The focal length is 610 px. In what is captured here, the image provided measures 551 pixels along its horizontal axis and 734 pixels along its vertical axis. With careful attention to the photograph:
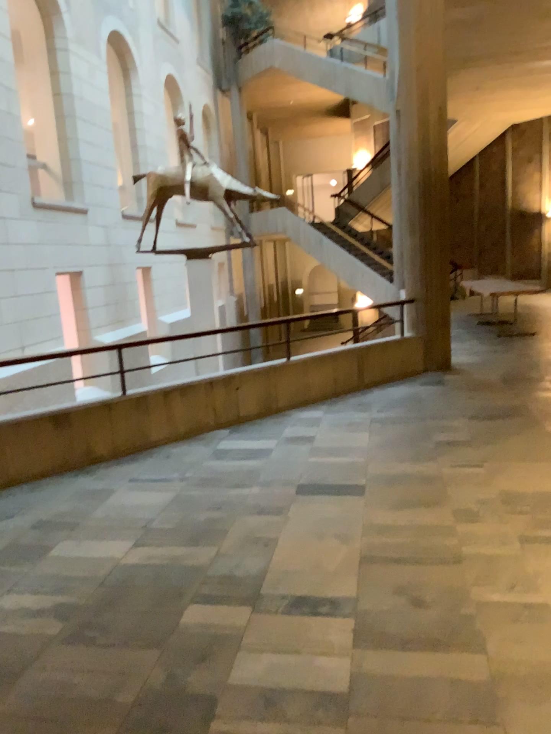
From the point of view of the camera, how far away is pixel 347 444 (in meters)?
4.86

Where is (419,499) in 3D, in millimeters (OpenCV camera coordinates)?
(880, 829, 3752)

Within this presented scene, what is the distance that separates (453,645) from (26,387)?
3668 mm

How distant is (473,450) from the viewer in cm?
452

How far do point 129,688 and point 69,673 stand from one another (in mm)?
283

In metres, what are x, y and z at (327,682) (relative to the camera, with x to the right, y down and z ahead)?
(0.18, 1.15, 2.20)

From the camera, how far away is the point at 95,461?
4.89m

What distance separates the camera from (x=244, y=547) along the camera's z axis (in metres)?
3.27

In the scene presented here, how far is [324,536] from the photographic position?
3.35 m

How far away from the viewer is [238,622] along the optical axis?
259 centimetres

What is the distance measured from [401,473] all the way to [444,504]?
570 millimetres

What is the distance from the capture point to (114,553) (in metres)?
3.29

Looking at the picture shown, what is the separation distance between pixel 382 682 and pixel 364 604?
1.60 feet

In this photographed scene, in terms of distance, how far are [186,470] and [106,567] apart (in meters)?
1.43

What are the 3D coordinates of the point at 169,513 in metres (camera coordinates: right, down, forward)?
(-0.67, 0.92, 3.77)

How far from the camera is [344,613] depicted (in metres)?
2.61

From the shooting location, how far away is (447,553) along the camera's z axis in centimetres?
307

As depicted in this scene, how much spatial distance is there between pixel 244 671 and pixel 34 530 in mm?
1916
